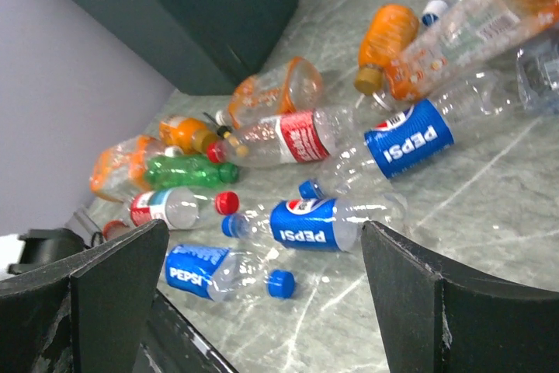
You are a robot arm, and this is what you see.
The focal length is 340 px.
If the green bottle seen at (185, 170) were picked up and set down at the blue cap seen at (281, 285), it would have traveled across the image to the right.
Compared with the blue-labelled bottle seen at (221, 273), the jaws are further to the right in the image.
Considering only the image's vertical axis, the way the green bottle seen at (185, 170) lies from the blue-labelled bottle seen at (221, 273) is up.
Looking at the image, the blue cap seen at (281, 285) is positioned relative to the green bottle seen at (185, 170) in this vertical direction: down.
